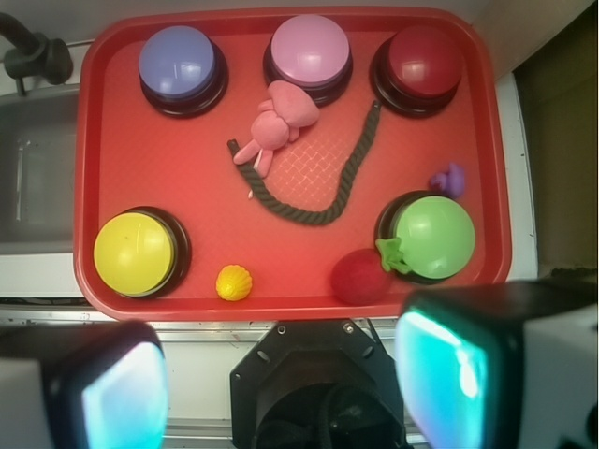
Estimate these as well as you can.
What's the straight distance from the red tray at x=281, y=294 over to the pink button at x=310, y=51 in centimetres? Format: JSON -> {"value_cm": 22.1}
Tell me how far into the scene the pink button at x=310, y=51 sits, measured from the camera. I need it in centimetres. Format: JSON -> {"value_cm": 27.0}
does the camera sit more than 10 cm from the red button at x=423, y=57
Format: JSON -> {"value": true}
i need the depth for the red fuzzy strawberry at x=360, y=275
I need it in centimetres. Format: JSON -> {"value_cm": 25.4}
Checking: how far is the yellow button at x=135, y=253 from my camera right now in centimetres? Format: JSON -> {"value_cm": 25.4}
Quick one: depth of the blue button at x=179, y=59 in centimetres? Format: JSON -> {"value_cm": 26.4}
